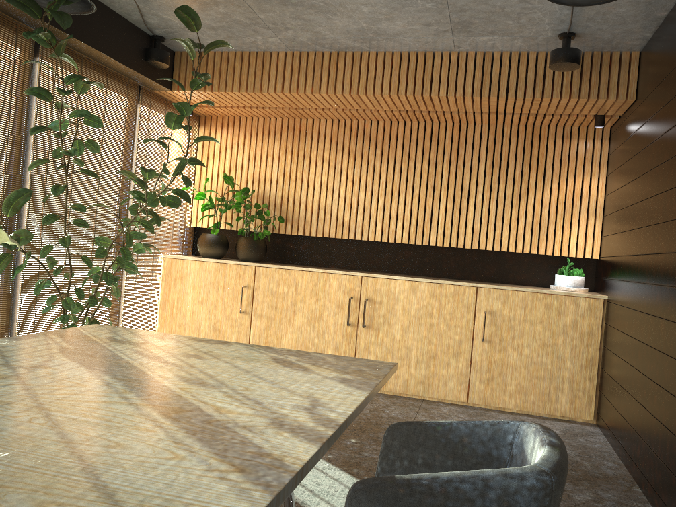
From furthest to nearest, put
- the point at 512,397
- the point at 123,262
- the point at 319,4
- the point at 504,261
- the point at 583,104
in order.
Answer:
1. the point at 504,261
2. the point at 512,397
3. the point at 583,104
4. the point at 123,262
5. the point at 319,4

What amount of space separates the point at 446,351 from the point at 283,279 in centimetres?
194

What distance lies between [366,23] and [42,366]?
4.03 m

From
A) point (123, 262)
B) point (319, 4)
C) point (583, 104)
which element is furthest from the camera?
point (583, 104)

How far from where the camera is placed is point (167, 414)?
186cm

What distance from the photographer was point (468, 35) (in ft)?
17.4

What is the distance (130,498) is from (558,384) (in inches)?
214

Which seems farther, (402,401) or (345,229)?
(345,229)

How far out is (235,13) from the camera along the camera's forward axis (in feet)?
17.2

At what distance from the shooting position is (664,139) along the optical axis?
4.33 meters

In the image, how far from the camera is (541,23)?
16.1ft

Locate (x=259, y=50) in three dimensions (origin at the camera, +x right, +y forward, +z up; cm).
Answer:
(-82, 620, 211)

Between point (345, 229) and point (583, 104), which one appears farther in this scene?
point (345, 229)

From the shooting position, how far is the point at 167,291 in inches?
277

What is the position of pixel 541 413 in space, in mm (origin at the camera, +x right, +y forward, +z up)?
(2055, 6015, -1617)

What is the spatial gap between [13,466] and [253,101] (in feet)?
18.6

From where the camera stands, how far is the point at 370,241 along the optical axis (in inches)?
286

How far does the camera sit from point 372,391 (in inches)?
96.2

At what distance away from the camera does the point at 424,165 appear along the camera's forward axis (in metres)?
6.92

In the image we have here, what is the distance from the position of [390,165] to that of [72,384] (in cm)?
535

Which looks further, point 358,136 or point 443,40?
point 358,136

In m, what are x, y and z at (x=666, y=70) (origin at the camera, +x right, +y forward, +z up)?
(2.44, 4.42, 1.35)

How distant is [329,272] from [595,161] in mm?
3126
